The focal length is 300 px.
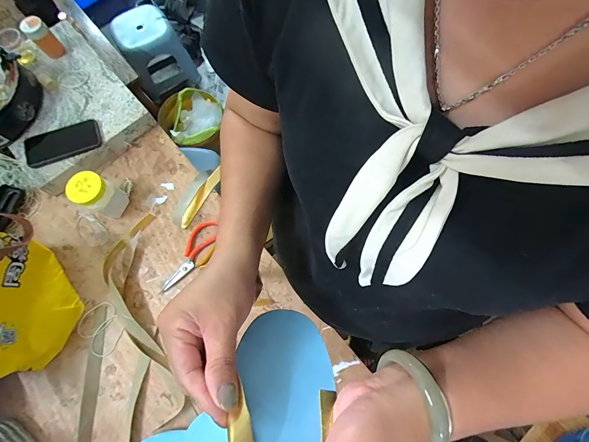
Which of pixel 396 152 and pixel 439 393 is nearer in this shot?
pixel 396 152

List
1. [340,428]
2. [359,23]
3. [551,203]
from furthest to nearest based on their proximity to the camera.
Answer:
[340,428] > [359,23] > [551,203]

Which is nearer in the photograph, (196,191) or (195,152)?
(196,191)

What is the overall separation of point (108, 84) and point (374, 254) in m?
0.845

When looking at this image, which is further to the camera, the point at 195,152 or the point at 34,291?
the point at 195,152

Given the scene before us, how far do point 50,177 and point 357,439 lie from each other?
32.34 inches

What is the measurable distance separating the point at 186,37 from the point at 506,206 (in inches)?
74.09

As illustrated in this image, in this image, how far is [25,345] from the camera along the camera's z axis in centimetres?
55.2

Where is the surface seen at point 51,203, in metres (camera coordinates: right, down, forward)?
(-0.582, -0.041, 0.736)

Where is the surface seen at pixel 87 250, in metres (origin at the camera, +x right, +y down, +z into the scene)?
(-0.468, 0.067, 0.695)

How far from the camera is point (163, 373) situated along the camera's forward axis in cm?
62.9

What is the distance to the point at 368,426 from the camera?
0.626ft

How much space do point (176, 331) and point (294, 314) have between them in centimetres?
11.6

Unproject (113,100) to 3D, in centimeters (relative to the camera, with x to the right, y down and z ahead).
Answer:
(-44.1, -29.3, 74.6)

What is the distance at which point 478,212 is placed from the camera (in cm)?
15.9

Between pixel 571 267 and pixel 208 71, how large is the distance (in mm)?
1824

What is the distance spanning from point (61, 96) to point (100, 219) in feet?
1.049

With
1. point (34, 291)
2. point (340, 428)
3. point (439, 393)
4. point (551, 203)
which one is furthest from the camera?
point (34, 291)

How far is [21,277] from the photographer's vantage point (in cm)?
57.7

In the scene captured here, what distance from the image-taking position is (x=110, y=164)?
2.487 ft

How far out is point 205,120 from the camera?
128.5 centimetres

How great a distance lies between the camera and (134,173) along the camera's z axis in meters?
0.757

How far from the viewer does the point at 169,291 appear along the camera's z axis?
2.184ft
